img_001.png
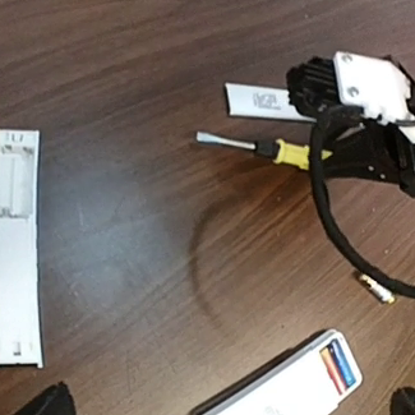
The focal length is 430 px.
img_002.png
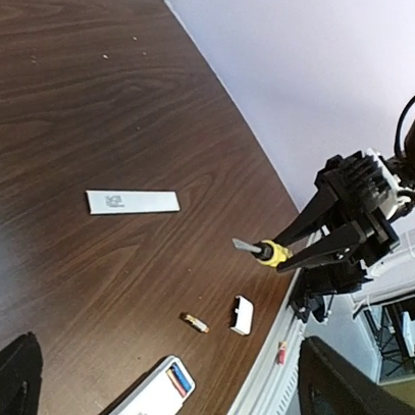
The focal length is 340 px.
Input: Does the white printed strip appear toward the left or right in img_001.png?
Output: left
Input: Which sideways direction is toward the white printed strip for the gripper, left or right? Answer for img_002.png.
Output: left
